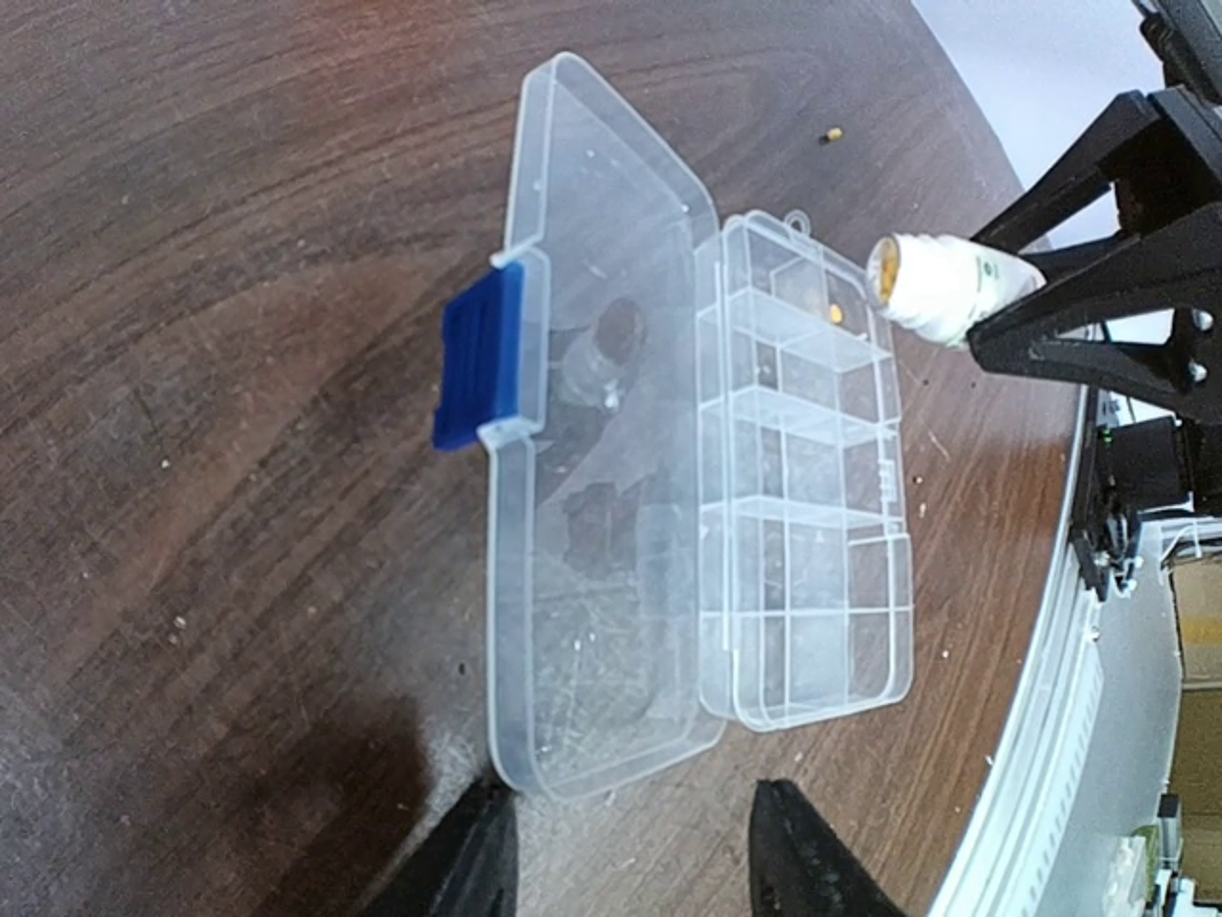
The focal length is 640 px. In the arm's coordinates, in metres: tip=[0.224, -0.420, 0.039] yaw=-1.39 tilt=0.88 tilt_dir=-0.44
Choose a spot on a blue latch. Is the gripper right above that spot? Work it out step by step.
Blue latch: pixel (482, 325)
Where the gripper would land: (590, 795)
Error right in the picture ≈ -0.032 m
Error up in the picture ≈ 0.071 m
Picture right, in the arm's axes = (cos(yaw), sin(yaw)) = (cos(-1.39), sin(-1.39)) = (0.180, -0.984)
Picture up, in the arm's axes = (-sin(yaw), cos(yaw)) = (0.984, 0.180)
Move = error right × picture right + error up × picture up = -0.032 × (0.180, -0.984) + 0.071 × (0.984, 0.180) = (0.064, 0.044) m
New position = tip + move = (0.224, -0.420) + (0.064, 0.044) = (0.288, -0.376) m
Distance to move = √(0.064² + 0.044²) = 0.078 m
Lined up (within 0.02 m)? 0.078 ≥ 0.02, so no
